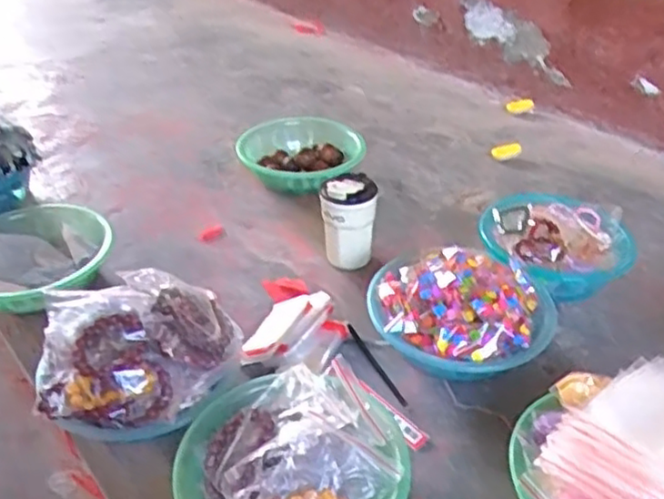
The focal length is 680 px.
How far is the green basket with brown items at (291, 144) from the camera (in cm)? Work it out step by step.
Edge pixels: (235, 150), (366, 150)
Physical size ≈ 25.0 cm
Size in the image = 366 - 235 = 131 px
Distance from the camera = focal length × physical size / size in the image = 680 × 25.0 / 131 = 129.8 cm
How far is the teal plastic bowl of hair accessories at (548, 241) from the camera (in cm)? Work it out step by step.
Edge pixels: (484, 246), (637, 247)
Physical size ≈ 22.9 cm
Size in the image = √((637 - 484)² + (247 - 246)²) = 153 px
Distance from the camera = focal length × physical size / size in the image = 680 × 22.9 / 153 = 101.8 cm
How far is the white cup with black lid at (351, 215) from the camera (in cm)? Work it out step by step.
Edge pixels: (348, 173), (348, 270)
Physical size ≈ 15.3 cm
Size in the image = 270 - 173 = 97 px
Distance from the camera = focal length × physical size / size in the image = 680 × 15.3 / 97 = 107.3 cm
